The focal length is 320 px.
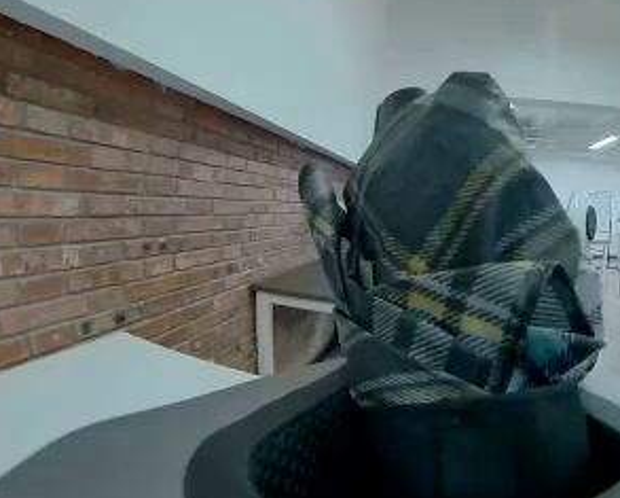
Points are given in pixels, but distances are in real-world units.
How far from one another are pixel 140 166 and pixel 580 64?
3021mm

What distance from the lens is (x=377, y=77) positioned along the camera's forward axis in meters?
2.502

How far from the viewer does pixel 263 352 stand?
159.0cm

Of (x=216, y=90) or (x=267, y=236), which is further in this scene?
(x=267, y=236)

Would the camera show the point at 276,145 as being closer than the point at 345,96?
Yes

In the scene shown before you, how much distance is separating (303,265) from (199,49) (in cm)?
129.5

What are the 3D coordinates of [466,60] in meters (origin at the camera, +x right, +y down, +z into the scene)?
(1.241, -1.630, 2.205)

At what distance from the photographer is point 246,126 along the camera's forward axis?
4.525 ft

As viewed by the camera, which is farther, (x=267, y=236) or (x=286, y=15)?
(x=267, y=236)

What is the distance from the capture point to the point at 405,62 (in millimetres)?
2488

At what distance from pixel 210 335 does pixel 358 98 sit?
5.890 feet

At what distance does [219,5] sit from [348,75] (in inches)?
47.64

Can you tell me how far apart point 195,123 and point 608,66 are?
2988mm

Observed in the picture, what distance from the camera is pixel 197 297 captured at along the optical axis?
4.106ft

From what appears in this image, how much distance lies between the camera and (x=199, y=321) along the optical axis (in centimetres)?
126.5

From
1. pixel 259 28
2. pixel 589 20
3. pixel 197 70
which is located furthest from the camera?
pixel 589 20

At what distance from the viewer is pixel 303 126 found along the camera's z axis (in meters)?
1.535

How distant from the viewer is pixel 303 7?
4.353 ft

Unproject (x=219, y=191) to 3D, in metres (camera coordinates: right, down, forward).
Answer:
(-0.359, -0.214, 1.298)

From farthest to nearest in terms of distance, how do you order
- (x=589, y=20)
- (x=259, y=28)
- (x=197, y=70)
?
(x=589, y=20), (x=259, y=28), (x=197, y=70)

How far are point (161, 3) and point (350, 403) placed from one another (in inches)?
40.39

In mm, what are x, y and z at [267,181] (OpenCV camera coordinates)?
(-210, -319, 1581)

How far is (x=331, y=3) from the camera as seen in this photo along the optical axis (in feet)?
5.114
